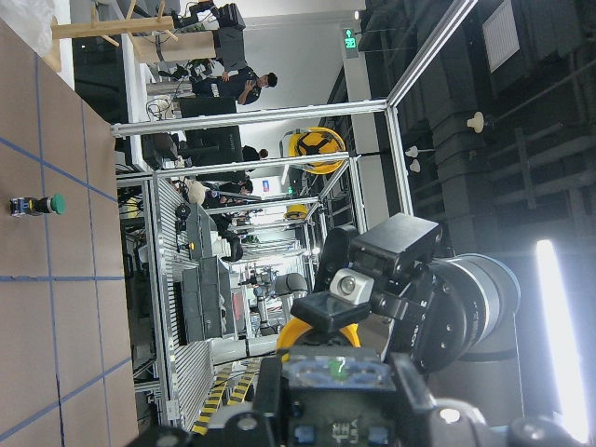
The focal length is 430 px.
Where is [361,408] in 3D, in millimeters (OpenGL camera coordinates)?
(17, -50, -119)

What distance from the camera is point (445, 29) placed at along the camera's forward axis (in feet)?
3.261

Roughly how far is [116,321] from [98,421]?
284mm

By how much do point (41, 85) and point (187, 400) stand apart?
1334mm

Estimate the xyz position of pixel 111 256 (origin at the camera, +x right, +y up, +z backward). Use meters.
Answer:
(-0.540, -0.089, -1.233)

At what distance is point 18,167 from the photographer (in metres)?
0.790

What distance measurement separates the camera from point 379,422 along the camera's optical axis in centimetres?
11.9

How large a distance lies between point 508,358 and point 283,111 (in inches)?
46.11

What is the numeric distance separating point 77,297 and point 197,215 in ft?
4.147

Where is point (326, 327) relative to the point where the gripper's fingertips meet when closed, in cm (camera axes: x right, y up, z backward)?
(-0.1, 1.3, -2.6)

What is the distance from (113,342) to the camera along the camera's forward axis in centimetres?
115.7

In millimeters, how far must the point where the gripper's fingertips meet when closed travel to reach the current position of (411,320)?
107

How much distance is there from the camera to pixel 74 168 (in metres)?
1.053

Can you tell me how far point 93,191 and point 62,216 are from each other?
0.217m

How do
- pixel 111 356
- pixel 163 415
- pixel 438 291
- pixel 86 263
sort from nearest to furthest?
1. pixel 438 291
2. pixel 86 263
3. pixel 111 356
4. pixel 163 415

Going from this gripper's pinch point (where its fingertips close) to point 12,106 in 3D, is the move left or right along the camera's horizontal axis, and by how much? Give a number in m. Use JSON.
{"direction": "left", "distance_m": 0.545}

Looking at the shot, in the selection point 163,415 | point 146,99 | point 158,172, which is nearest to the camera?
point 163,415

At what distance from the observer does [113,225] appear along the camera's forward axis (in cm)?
127.5

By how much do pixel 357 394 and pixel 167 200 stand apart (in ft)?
6.243

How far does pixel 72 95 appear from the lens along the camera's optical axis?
1087 mm

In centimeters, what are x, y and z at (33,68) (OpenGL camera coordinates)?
(-55.4, 32.6, -89.2)

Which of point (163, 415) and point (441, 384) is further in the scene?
point (163, 415)

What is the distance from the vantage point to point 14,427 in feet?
2.238

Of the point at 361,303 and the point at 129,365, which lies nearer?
the point at 361,303

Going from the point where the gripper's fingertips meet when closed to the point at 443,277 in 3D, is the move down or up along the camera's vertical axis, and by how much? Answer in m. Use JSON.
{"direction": "up", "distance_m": 0.023}

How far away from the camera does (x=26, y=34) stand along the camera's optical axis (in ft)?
2.906

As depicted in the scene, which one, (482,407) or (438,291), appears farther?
(482,407)
